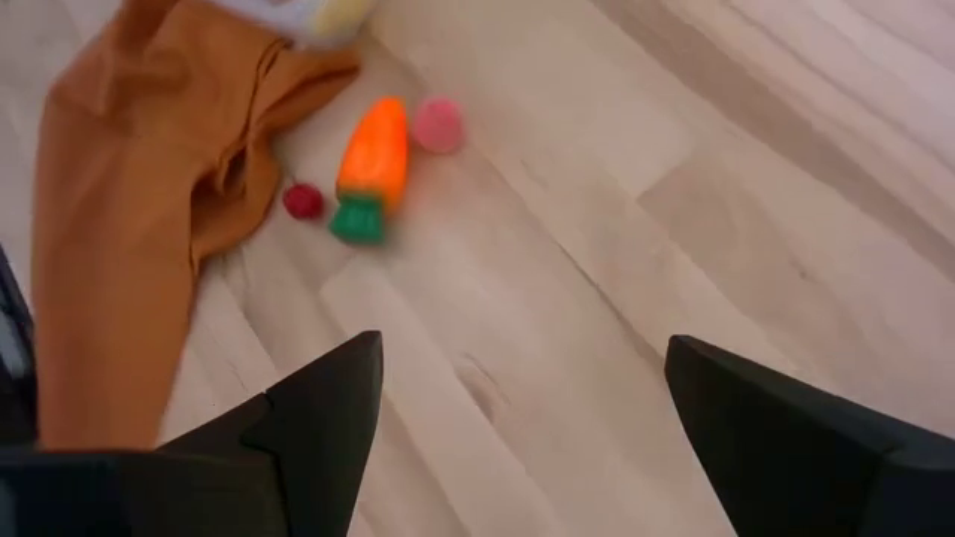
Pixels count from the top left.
In the picture, does the orange toy carrot at 373,173 sit to the left or to the right of the jaws of the gripper? Left.
Which side of the red cherry at 303,200 are the jaws on in the picture, left or right? Right.
